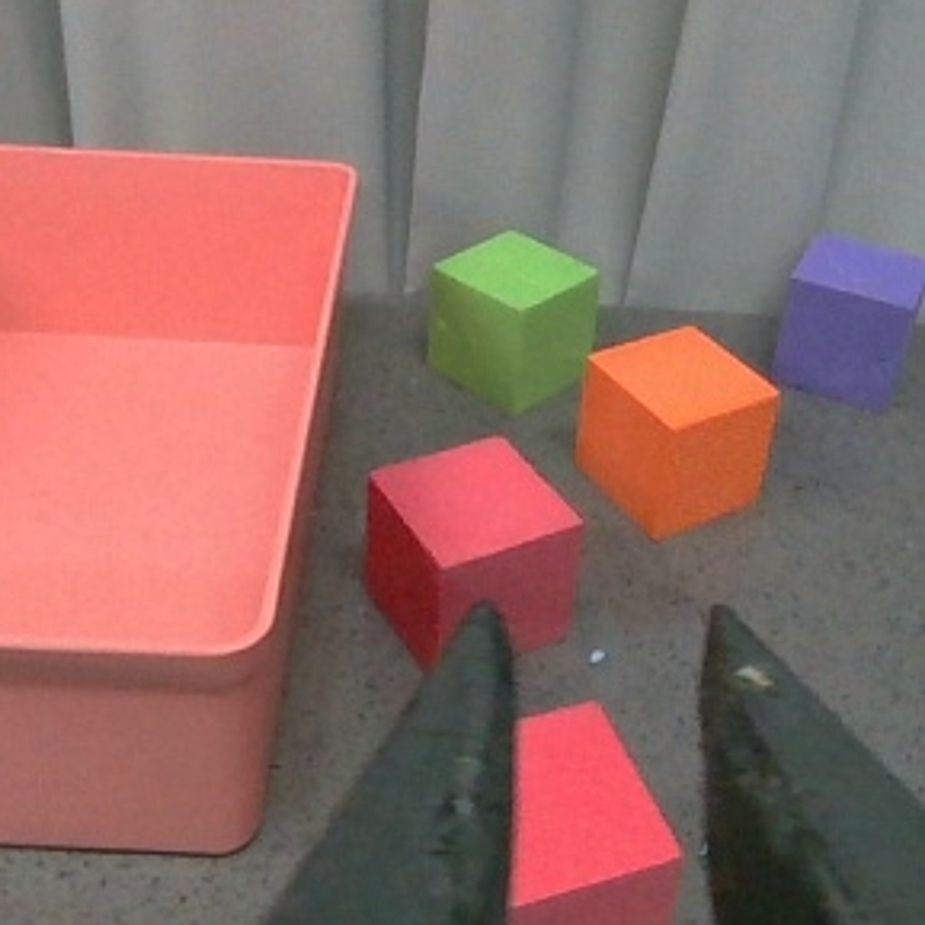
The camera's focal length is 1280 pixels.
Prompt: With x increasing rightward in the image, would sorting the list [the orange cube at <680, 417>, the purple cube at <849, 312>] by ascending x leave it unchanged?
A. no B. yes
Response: B

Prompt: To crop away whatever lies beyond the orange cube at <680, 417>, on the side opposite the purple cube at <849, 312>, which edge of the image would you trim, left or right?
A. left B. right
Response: A

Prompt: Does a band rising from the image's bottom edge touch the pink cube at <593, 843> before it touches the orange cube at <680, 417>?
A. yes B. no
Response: A

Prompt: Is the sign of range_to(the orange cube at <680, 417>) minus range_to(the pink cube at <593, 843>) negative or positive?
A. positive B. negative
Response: A

